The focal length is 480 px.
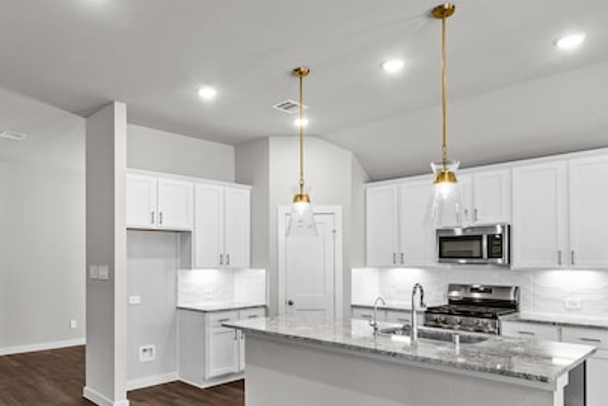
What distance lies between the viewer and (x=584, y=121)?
4570 millimetres

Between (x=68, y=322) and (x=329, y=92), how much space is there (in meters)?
5.87

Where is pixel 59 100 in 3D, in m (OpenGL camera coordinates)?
(-2.28, 0.95, -4.40)

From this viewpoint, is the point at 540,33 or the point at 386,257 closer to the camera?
the point at 540,33

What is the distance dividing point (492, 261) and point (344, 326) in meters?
2.11

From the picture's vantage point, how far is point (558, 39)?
138 inches

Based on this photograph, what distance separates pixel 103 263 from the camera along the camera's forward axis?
4469 millimetres

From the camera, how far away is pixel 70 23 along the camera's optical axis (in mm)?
3020

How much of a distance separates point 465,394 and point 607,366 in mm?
2092

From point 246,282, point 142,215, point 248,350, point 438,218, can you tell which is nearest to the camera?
point 438,218

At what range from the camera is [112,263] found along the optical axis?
433 centimetres

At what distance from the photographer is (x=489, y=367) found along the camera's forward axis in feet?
8.18

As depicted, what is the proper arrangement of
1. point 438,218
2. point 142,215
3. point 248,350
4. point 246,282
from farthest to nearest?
point 246,282, point 142,215, point 248,350, point 438,218

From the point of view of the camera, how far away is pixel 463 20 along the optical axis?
3198 millimetres

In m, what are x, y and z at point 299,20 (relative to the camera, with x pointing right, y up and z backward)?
(-0.04, 1.12, -3.12)

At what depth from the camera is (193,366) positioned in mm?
5196

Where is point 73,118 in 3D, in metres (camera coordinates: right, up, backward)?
(-2.46, 0.89, -5.01)

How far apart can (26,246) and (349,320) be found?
18.5ft

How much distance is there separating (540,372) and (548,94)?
9.07ft

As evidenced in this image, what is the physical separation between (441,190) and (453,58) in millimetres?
1374

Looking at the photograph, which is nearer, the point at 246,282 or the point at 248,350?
the point at 248,350

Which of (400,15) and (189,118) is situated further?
(189,118)

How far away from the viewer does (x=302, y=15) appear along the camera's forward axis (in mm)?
3062
